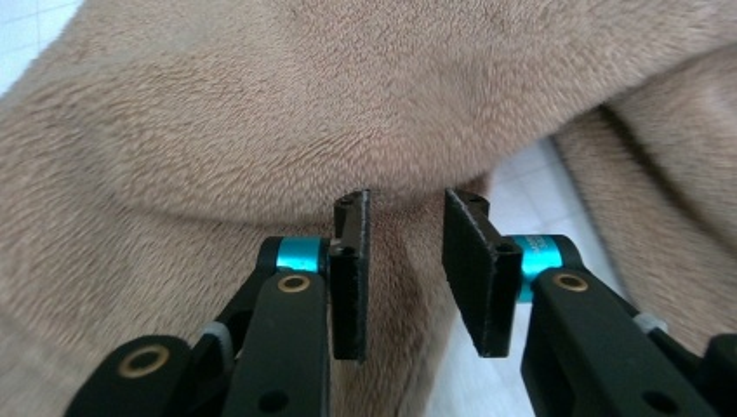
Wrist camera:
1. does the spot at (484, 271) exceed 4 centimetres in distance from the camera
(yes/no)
yes
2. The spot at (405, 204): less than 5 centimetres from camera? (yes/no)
no
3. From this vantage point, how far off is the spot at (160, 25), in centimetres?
roughly 16.5 centimetres
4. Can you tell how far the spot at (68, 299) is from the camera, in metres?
roughly 0.106 metres
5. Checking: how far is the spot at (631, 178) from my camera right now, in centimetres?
roughly 13.5 centimetres
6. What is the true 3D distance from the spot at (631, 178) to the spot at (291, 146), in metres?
roughly 0.120 metres
